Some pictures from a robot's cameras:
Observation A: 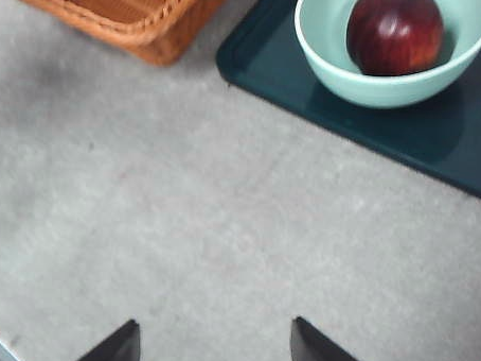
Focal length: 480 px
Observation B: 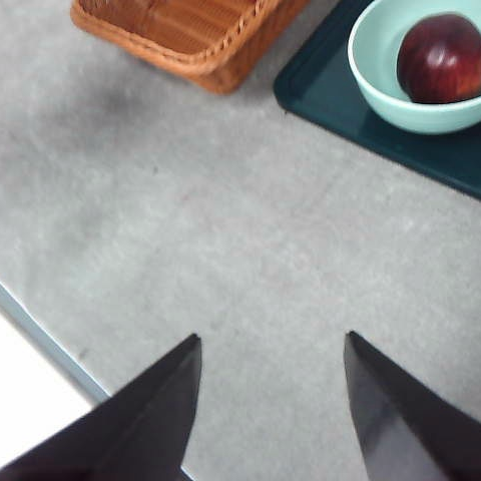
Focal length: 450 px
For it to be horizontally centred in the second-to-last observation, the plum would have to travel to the left.
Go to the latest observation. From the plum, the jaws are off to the left as seen in the photo.
